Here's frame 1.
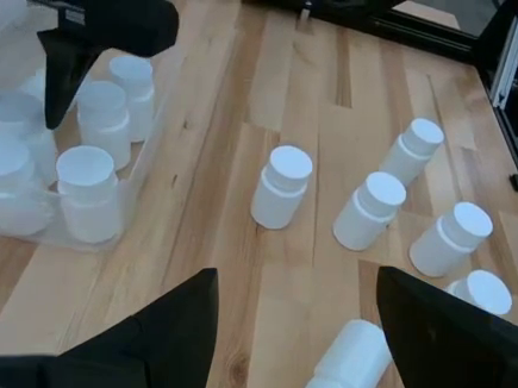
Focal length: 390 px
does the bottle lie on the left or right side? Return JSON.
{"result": "right"}
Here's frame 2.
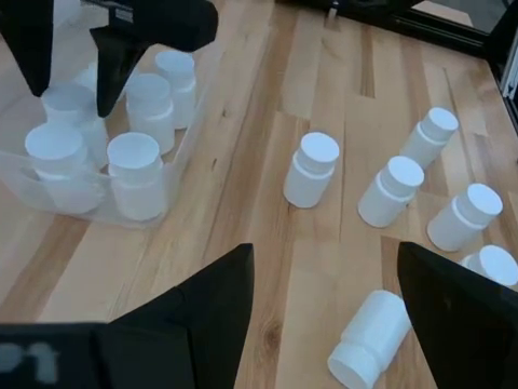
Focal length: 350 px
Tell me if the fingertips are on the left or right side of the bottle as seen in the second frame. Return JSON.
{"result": "left"}
